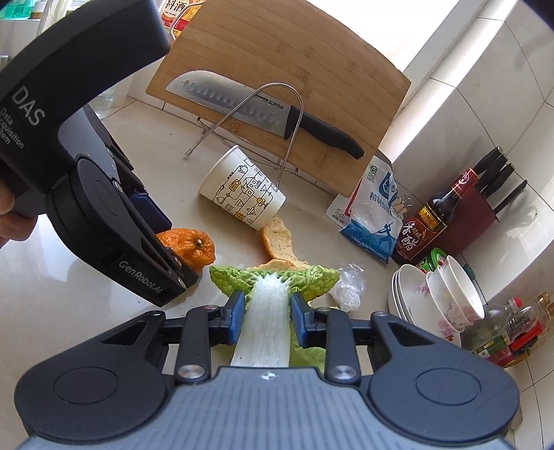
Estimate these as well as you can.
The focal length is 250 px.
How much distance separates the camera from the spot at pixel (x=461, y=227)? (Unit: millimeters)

433 mm

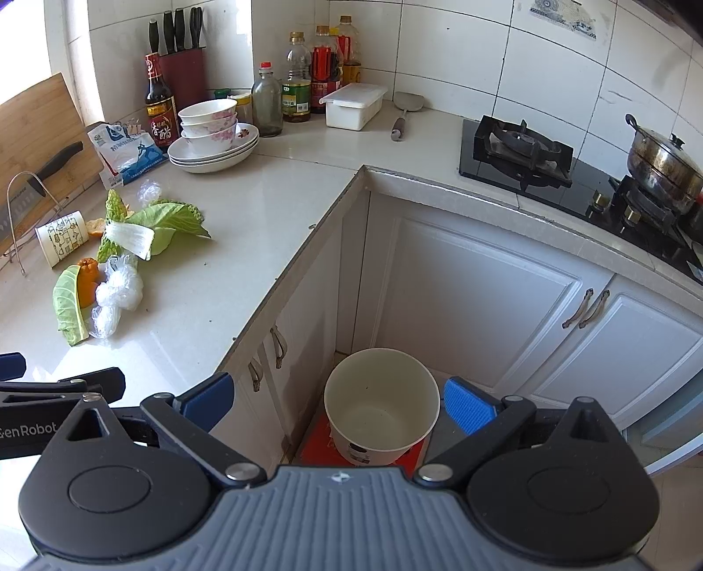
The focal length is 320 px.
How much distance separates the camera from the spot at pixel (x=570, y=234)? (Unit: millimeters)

501 mm

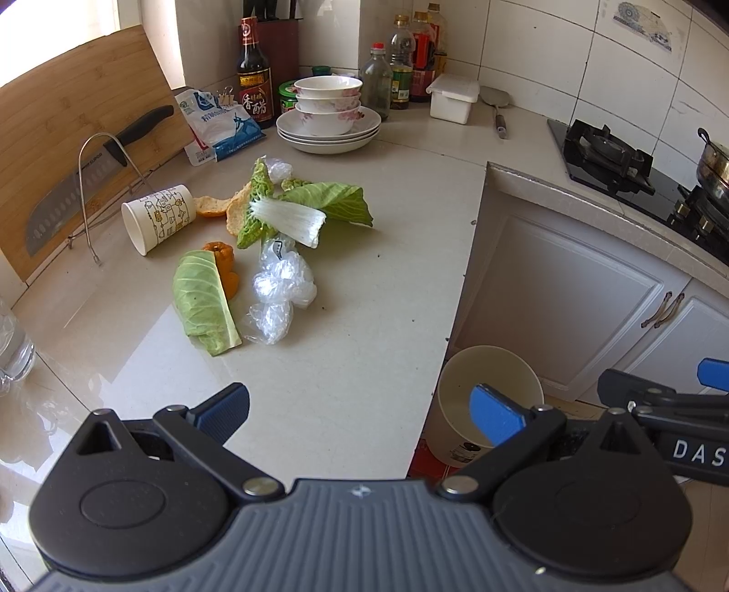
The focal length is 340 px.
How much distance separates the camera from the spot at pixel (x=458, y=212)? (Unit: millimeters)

437 mm

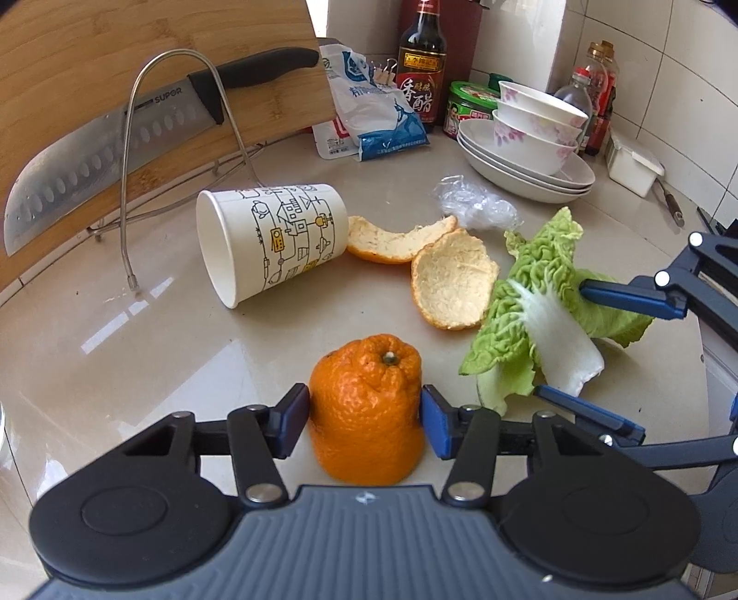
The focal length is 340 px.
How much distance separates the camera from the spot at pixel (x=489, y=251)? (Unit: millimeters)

272 mm

